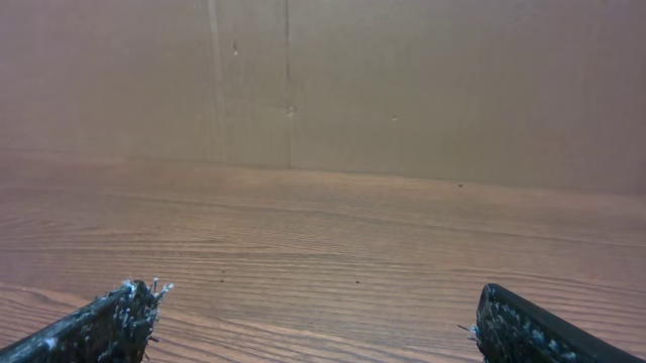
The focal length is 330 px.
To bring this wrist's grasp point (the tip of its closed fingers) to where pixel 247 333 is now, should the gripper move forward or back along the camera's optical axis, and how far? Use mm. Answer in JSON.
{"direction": "forward", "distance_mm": 211}

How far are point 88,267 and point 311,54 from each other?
1.494 ft

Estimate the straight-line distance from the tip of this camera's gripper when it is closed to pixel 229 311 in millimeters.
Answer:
271

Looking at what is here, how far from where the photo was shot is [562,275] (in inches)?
14.75

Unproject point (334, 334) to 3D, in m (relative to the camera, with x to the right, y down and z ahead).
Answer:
(0.013, 0.144, 0.304)

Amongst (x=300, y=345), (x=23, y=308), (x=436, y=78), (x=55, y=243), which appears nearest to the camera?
(x=300, y=345)

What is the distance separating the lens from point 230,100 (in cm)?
63.1

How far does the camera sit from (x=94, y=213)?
506 mm

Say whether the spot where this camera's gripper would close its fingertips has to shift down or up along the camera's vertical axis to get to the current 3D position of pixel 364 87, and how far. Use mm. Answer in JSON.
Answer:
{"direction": "up", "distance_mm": 197}

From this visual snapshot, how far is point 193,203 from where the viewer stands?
53.1cm

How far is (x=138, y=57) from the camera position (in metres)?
0.632

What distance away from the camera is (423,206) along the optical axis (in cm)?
52.1

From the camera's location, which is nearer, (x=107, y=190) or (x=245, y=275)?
(x=245, y=275)

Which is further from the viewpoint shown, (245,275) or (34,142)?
(34,142)

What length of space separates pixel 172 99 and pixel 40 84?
1.013ft

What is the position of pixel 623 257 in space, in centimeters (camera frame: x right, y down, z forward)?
(37.6, 9.7, 40.3)

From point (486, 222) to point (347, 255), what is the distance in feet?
0.726

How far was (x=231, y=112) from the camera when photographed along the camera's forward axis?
0.639 m

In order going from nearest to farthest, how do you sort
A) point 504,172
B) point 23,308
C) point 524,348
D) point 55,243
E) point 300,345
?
point 524,348 → point 300,345 → point 23,308 → point 55,243 → point 504,172

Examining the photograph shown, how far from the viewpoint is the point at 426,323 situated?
31.5 centimetres

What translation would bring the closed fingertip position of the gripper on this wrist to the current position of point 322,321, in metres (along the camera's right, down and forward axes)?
(0.002, 0.103, 0.223)

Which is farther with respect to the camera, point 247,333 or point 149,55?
point 149,55

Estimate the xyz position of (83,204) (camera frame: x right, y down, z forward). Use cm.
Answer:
(-38.6, 4.0, 52.9)

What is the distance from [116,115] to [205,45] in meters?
0.262

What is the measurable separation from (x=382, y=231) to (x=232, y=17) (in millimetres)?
445

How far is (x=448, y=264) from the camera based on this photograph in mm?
393

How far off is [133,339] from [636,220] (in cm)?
65.5
